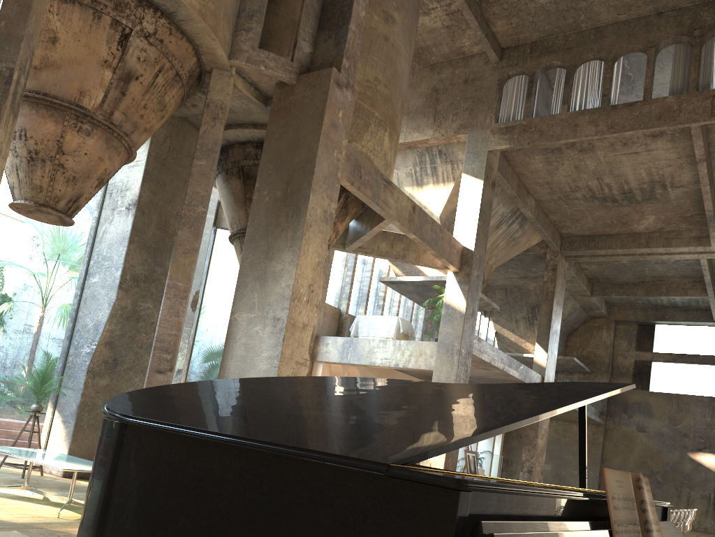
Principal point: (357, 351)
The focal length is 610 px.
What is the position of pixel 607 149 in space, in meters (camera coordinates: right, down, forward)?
(6.18, -4.98, 15.19)

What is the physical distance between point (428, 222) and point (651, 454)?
19115 millimetres

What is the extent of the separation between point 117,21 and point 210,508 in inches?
331

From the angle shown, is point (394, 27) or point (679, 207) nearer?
point (394, 27)

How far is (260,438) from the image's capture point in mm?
1036

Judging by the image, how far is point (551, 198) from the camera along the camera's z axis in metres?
18.4

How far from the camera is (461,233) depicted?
14942 mm

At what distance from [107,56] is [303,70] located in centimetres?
278

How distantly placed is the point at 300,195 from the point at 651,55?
9.60 m

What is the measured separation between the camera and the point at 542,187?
1773 centimetres

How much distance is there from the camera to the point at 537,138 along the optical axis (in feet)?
47.2

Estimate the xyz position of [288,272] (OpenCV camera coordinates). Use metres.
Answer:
(-0.94, -1.08, 8.38)

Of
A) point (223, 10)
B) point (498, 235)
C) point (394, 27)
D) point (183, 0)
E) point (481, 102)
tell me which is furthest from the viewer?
point (498, 235)

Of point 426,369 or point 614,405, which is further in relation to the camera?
point 614,405

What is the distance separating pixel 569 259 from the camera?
71.1 ft

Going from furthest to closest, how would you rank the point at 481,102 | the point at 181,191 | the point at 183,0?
the point at 481,102 > the point at 181,191 > the point at 183,0

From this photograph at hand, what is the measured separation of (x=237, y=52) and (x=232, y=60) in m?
0.14

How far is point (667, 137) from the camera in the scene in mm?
14232

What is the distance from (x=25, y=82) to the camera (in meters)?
6.72

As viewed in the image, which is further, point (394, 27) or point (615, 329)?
point (615, 329)

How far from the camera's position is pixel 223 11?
27.6ft

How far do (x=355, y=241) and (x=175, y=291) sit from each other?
602 cm

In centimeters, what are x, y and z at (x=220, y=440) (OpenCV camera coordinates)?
(-24, 15, 107)
